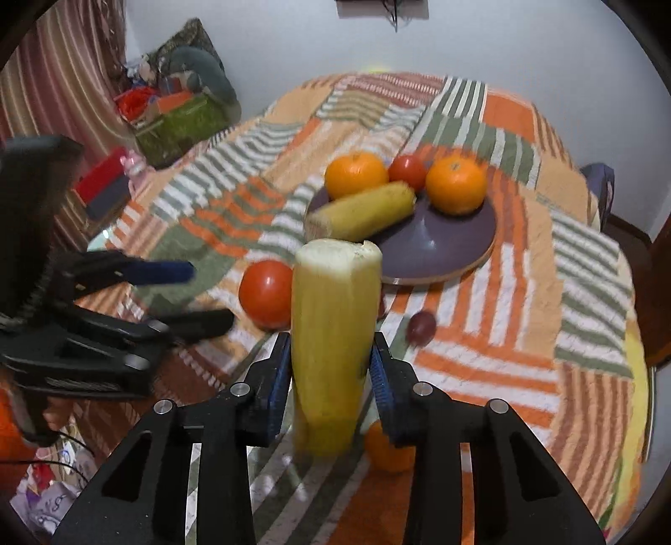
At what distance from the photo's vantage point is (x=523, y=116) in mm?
342

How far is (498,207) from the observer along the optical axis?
238mm

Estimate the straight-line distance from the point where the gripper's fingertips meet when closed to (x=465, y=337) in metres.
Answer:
0.102

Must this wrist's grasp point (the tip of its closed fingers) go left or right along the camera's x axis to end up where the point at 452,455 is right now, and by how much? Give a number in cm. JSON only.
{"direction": "right", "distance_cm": 2.9}

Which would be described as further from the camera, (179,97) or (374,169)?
(179,97)

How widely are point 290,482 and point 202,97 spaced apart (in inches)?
67.46

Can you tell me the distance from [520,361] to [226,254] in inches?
11.40

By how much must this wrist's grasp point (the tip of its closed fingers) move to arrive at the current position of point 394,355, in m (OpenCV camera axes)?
(0.043, 0.014, 0.033)

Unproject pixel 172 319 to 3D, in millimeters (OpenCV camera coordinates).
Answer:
(-76, 20, 109)

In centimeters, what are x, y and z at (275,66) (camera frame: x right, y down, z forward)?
(-28.5, -114.9, 103.5)

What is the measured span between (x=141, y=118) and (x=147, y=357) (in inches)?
66.88

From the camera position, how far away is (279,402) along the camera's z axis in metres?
0.079

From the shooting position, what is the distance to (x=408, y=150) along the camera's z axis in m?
0.333

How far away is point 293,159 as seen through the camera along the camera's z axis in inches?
13.32

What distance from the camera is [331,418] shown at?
9.6 cm

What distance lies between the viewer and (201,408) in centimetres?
6.8

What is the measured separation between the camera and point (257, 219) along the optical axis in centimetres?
28.4

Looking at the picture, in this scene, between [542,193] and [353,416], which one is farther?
[542,193]

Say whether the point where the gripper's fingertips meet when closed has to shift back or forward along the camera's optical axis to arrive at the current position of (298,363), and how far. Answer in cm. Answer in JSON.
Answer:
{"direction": "back", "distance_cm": 3.3}

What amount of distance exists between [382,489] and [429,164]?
13.54 inches

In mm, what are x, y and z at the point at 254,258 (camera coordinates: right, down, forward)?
(-71, -19, 243)

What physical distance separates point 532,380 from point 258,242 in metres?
0.272

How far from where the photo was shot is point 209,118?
4.008 ft

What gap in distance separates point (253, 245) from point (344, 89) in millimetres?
391

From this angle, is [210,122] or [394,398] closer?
[394,398]

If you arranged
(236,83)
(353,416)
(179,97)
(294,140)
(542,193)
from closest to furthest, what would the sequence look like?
(353,416) < (542,193) < (294,140) < (179,97) < (236,83)

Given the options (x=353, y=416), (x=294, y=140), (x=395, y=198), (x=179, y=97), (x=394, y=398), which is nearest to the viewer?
(x=394, y=398)
